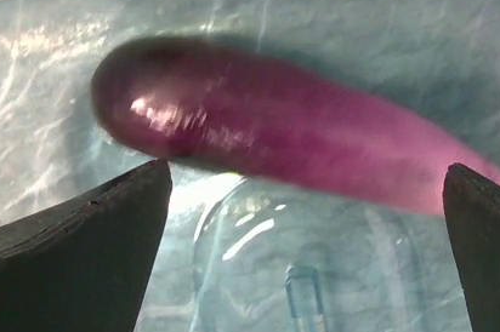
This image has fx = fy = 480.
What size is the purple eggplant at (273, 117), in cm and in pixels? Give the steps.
Real size ≈ 15.4 cm
Endpoints: (93, 79), (494, 164)
Size in the image = √((494 − 93)² + (164 − 79)²) = 410 px
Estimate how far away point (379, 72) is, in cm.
18.7
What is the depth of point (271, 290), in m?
0.208
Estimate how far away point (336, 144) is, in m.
0.157
